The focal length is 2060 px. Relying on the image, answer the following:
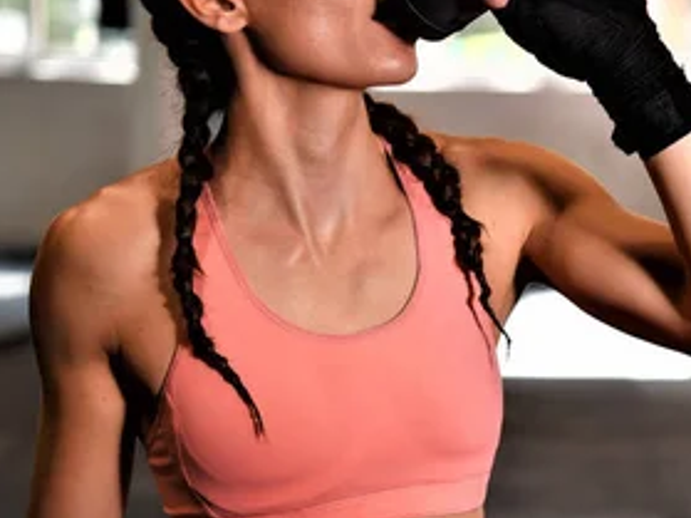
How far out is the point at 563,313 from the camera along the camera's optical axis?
8.91 metres

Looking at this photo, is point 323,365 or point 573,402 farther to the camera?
point 573,402

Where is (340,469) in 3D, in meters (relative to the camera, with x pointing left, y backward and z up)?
(0.00, -1.47, -0.15)

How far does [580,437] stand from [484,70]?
4.37 metres

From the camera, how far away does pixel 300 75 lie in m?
1.49

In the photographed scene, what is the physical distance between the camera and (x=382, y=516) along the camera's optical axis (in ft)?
4.87

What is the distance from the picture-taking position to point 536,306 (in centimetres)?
916

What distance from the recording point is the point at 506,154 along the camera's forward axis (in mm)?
1607

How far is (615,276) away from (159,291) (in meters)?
0.33

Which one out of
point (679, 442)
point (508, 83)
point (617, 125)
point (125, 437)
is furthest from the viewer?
point (508, 83)

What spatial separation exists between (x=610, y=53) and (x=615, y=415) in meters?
5.28

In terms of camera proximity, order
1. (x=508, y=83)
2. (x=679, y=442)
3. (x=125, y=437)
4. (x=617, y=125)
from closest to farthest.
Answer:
(x=617, y=125), (x=125, y=437), (x=679, y=442), (x=508, y=83)

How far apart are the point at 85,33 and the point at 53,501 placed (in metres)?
9.43

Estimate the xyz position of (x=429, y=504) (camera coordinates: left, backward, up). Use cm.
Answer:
(-6, -149, -18)

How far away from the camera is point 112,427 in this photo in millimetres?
1544

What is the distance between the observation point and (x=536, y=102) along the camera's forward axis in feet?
32.2

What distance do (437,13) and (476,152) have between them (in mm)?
323

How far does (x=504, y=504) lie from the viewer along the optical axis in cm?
531

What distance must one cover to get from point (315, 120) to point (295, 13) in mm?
104

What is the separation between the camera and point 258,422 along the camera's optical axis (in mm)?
1454

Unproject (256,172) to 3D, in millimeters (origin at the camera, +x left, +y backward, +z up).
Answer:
(67, -1563, 65)

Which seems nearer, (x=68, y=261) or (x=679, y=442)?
(x=68, y=261)

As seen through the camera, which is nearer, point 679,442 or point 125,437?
point 125,437
